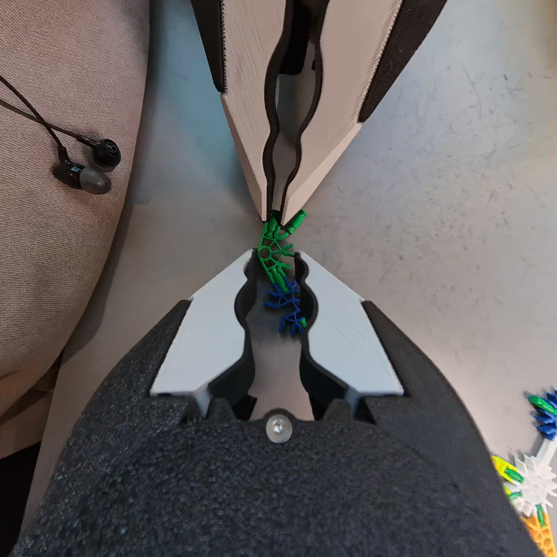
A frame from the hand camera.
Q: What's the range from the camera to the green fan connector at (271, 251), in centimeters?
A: about 14.6cm
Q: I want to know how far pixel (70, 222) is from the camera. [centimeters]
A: about 11.7cm
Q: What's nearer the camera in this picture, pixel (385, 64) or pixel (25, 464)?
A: pixel (385, 64)
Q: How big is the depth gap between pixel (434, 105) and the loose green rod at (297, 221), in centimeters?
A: about 2.4cm
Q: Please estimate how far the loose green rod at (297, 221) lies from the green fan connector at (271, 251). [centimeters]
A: about 2.6cm
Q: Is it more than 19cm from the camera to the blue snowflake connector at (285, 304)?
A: no
